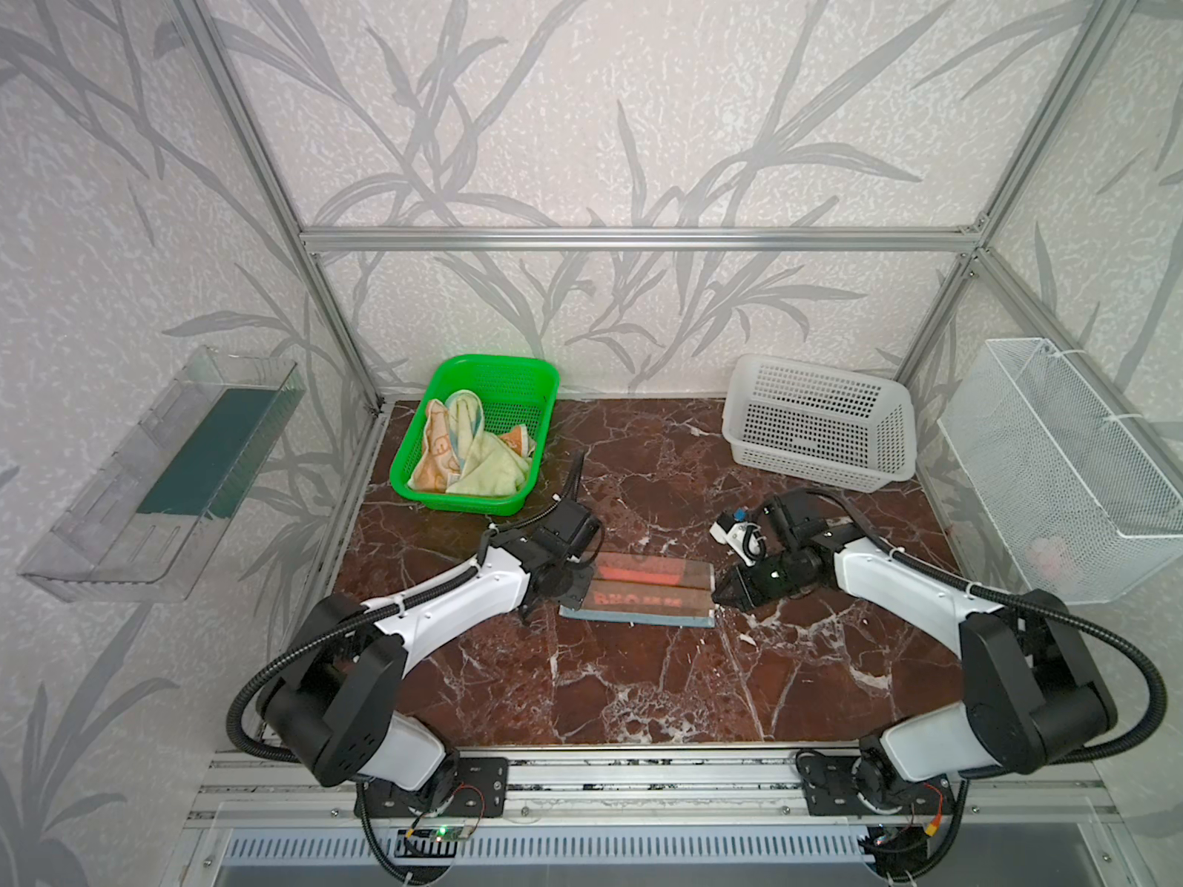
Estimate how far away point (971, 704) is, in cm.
47.8
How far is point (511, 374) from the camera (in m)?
1.196
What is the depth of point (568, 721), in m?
0.812
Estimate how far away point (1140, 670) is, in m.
0.421
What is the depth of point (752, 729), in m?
0.807
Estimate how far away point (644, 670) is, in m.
0.861
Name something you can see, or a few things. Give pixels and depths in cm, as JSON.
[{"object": "yellow green towel", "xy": [489, 465], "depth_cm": 103.8}, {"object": "peach patterned towel", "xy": [437, 466], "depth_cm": 103.4}, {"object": "aluminium frame crossbar", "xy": [604, 238], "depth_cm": 96.7}, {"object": "white wire mesh basket", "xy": [1068, 525], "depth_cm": 78.7}, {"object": "aluminium front rail", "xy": [539, 786], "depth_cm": 76.6}, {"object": "white plastic basket", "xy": [854, 430], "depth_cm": 117.5}]
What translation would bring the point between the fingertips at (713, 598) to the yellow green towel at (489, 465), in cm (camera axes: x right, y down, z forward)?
-39.6, -20.7, 16.8
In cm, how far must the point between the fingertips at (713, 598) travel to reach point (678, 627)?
8.5
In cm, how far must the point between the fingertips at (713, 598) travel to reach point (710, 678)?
12.1
